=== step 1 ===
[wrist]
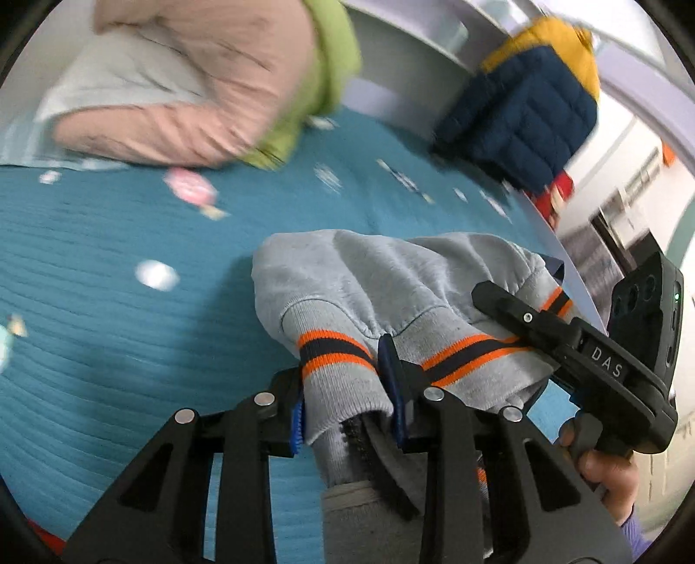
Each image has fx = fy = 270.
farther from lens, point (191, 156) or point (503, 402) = point (191, 156)
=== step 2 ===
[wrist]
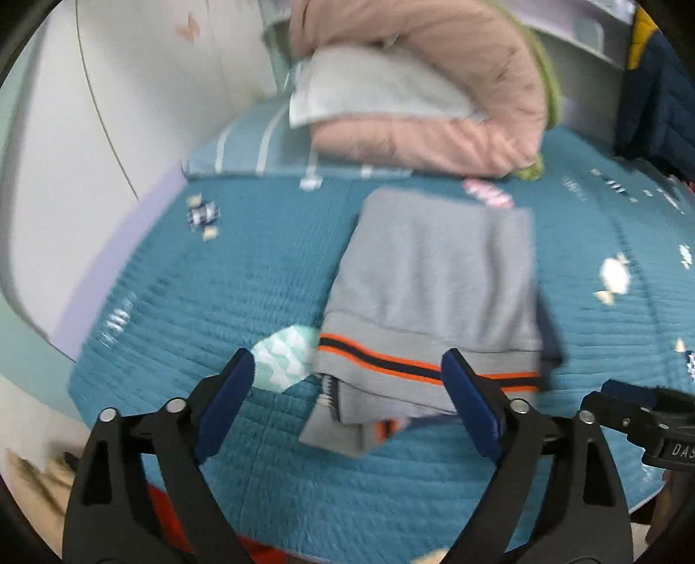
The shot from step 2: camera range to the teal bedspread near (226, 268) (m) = 0.351
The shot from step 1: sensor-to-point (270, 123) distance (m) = 0.369
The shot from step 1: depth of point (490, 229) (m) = 0.730
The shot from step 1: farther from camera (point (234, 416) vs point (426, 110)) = point (426, 110)
